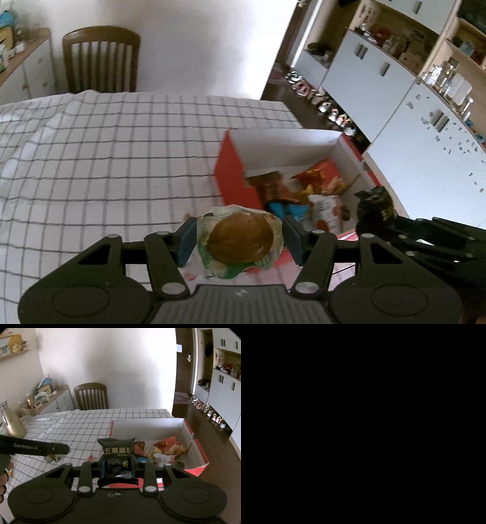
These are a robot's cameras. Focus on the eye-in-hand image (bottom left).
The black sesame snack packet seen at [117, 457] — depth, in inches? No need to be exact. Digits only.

5

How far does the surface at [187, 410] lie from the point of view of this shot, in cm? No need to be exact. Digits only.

204

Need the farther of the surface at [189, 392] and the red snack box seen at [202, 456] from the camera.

surface at [189, 392]

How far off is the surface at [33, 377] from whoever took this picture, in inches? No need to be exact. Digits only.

38

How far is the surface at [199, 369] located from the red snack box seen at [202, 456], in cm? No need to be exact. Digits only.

298

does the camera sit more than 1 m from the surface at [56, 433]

no

